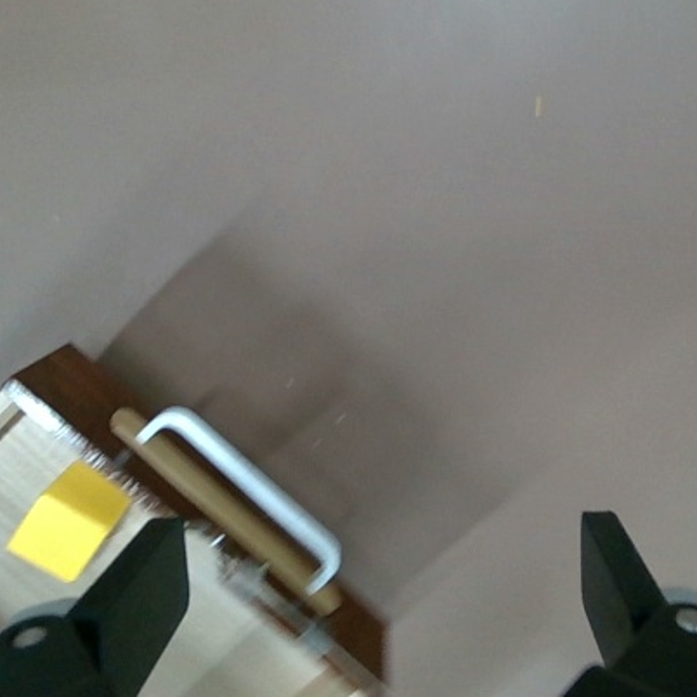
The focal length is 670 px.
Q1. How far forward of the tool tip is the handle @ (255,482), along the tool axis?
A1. 0.29 m

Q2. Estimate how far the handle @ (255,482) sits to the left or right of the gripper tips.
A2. left by 0.11 m

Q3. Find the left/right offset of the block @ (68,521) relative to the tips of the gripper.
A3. left by 0.23 m

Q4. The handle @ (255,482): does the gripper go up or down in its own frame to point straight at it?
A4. down

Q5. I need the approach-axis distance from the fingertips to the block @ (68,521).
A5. 0.27 m

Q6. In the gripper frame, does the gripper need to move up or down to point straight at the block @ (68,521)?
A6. down

